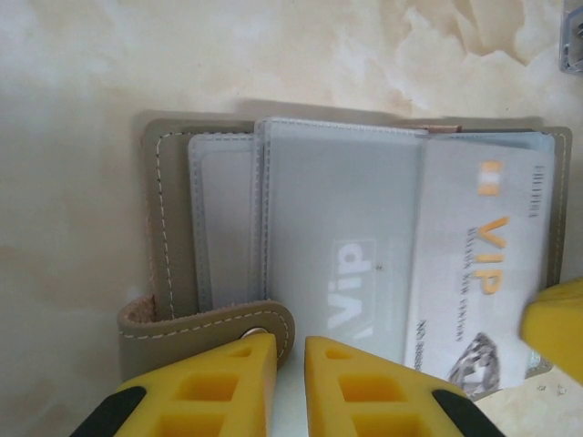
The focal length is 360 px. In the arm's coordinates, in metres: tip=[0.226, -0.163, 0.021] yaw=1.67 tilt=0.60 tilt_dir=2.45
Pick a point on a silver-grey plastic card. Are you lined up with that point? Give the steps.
Silver-grey plastic card: pixel (225, 167)
Spot straight below the gripper: (287, 351)
Error right in the picture ≈ -0.015 m
Error up in the picture ≈ 0.048 m
Picture right, in the arm's axes = (cos(yaw), sin(yaw)) = (cos(1.67), sin(1.67)) = (-0.099, 0.995)
Picture up, in the arm's axes = (-sin(yaw), cos(yaw)) = (-0.995, -0.099)
Move = error right · picture right + error up · picture up = -0.015 · (-0.099, 0.995) + 0.048 · (-0.995, -0.099) = (-0.046, -0.020) m
Target = tip + move = (0.226, -0.163) + (-0.046, -0.020) = (0.180, -0.183) m
Distance to move = √((-0.046)² + (-0.020)²) = 0.050 m
Lined up (within 0.02 m)? 0.050 ≥ 0.02, so no
